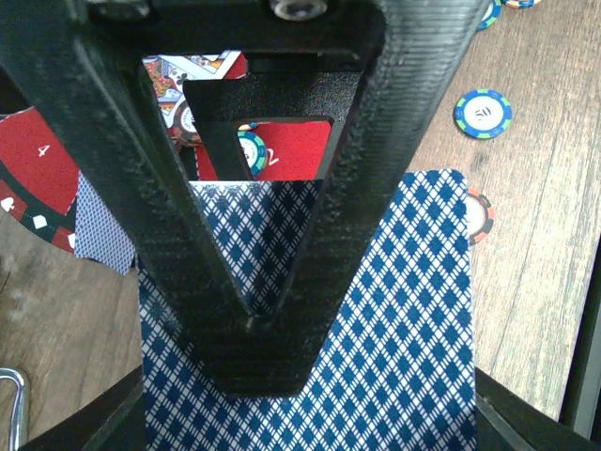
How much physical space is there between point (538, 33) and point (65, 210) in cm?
41.7

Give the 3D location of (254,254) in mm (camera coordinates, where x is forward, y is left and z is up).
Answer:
(67, 9, -5)

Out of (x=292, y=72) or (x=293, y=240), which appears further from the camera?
(x=292, y=72)

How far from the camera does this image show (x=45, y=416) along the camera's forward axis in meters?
0.292

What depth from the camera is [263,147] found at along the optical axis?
0.946ft

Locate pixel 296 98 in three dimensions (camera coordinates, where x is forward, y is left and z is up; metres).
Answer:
(0.125, 0.003, 0.044)

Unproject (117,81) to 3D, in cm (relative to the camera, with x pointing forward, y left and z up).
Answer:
(5.0, 2.6, 2.0)

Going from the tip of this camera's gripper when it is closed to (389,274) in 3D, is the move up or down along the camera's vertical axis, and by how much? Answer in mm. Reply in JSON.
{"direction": "up", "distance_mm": 26}

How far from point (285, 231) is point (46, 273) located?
0.335 meters

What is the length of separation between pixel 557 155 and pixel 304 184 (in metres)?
0.271

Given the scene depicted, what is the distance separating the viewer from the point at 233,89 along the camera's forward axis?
4.91 inches

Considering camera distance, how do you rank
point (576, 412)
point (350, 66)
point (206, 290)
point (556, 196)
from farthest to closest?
point (556, 196) > point (576, 412) > point (350, 66) > point (206, 290)

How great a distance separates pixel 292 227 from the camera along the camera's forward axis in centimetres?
6.7

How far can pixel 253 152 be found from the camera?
0.288m

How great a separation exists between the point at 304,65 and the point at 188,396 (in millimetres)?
105

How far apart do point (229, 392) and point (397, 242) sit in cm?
4.0

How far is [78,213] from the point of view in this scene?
314mm

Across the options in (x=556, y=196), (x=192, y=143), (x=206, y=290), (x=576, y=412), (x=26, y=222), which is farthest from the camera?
(x=26, y=222)

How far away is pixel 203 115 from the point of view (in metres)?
0.126

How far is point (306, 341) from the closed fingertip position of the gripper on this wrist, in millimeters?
35

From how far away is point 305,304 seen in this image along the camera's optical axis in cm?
6.1

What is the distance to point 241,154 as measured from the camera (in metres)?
0.134

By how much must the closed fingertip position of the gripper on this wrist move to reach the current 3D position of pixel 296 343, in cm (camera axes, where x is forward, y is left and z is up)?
(-3.2, 0.2, 1.5)

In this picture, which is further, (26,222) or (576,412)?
(26,222)

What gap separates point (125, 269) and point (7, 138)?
192mm

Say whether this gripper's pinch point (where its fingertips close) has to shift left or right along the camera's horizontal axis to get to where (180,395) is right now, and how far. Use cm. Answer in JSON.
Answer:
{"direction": "left", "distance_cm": 2.2}

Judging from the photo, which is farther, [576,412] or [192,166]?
[192,166]
